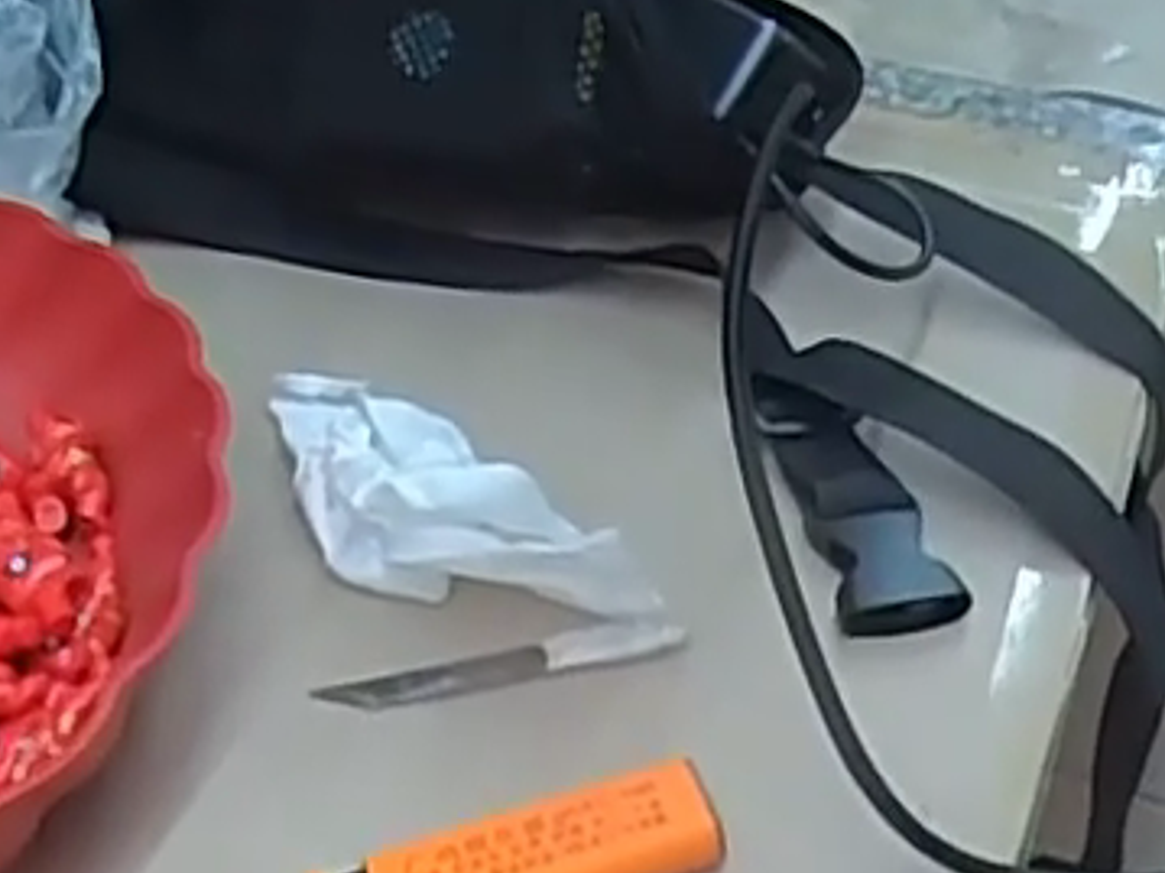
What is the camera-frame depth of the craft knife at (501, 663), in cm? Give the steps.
Opposite edges: (319, 701), (682, 627)
Actual span across the line of sight ≈ 8.4 cm
Span in the image = √((682 - 319)² + (701 - 627)²) = 370 px
Focal length ≈ 1810 px
Distance from the camera = focal length × actual span / span in the image = 1810 × 8.4 / 370 = 41.1 cm
